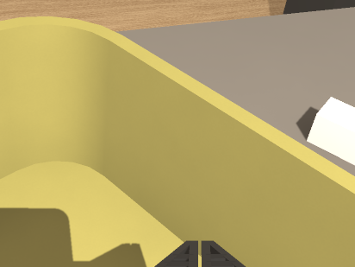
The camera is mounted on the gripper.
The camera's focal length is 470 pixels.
Give me the depth of point (218,238).
Answer: 21.2 cm
How far is point (39,79) from me, looking through this camera?
Answer: 22.7 cm
How far is point (138,170) from point (39,79)?
Answer: 6.4 cm
What distance separates point (31,250) from point (232,42)?
Answer: 25.1 cm
